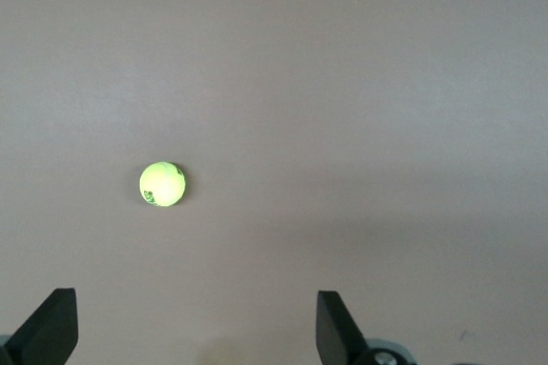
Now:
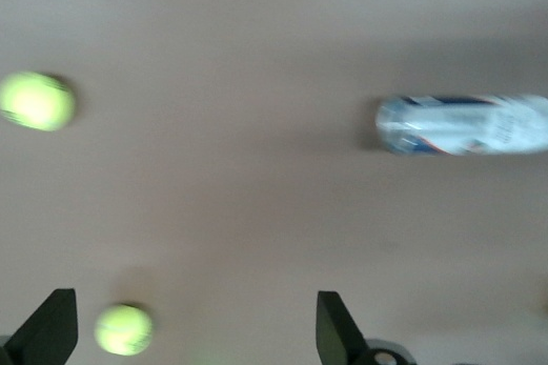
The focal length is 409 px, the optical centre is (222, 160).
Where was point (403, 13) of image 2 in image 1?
[459, 124]
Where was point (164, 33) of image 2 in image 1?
[264, 135]
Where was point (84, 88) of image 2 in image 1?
[196, 176]
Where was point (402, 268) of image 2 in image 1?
[477, 360]
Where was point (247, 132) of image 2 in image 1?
[329, 218]
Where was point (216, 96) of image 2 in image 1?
[303, 187]
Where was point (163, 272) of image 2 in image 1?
[247, 347]
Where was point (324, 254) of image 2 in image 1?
[398, 338]
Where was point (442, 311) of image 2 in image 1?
out of view
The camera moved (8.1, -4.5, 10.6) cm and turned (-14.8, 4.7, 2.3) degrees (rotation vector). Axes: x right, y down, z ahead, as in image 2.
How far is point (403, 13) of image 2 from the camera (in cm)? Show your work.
Match in image 1: (459, 124)
Lens distortion: small
With the camera's turn undone = (459, 124) rotated by (14.8, -4.7, -2.3) degrees = (425, 7)
Shift in x = 425 - 403 = 22 px
Pixels from centre = 425 - 222 = 203 px
Depth = (focal length * move right - pixels from centre * move ahead) / shift = (409 * 8.1 - 203 * 10.6) / 22 = (3312.9 - 2151.8) / 22 = 1161.1 / 22 = 52.8 cm
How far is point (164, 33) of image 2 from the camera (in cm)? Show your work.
Match in image 1: (264, 135)
Lens distortion: small
With the camera's turn undone = (264, 135) rotated by (14.8, -4.7, -2.3) degrees = (228, 24)
Shift in x = 228 - 164 = 64 px
Pixels from centre = 228 - 222 = 6 px
Depth = (focal length * move right - pixels from centre * move ahead) / shift = (409 * 8.1 - 6 * 10.6) / 64 = (3312.9 - 63.6) / 64 = 3249.3 / 64 = 50.8 cm
